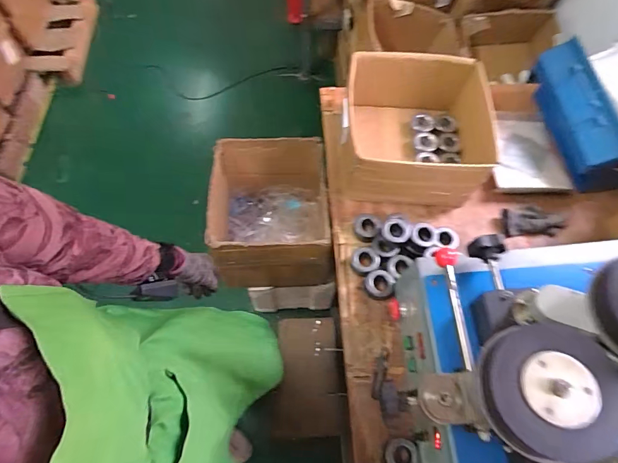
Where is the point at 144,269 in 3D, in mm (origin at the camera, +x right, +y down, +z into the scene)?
(-243, 56, 570)

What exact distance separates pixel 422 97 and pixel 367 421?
0.813 metres

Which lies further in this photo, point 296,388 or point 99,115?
point 99,115

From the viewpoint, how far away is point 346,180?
89.1 cm

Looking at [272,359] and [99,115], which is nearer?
[272,359]

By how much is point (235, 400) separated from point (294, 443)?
22.82 inches

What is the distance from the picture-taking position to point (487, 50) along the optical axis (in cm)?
140.6

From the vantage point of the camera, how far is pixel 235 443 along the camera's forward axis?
3.970 feet

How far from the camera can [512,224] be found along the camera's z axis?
0.929m

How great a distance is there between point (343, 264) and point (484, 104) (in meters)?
0.558

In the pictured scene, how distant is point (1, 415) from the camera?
228mm

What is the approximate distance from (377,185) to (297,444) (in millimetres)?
916

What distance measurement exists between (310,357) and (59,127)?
5.174 ft

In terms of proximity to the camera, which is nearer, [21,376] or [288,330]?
[21,376]

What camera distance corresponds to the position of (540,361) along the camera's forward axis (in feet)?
1.327

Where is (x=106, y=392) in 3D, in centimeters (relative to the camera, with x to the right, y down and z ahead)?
(-15.3, 12.2, 29.1)

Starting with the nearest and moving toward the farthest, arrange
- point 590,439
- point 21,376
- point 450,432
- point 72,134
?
point 21,376 → point 590,439 → point 450,432 → point 72,134

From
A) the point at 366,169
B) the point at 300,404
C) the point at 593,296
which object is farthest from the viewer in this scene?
the point at 300,404

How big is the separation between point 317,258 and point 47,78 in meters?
1.692

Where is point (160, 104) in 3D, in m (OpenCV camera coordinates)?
(-0.733, -0.629, 1.899)

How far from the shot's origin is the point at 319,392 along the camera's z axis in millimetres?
1316

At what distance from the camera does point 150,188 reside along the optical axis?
1.862 m

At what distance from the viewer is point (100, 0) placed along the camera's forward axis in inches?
85.03
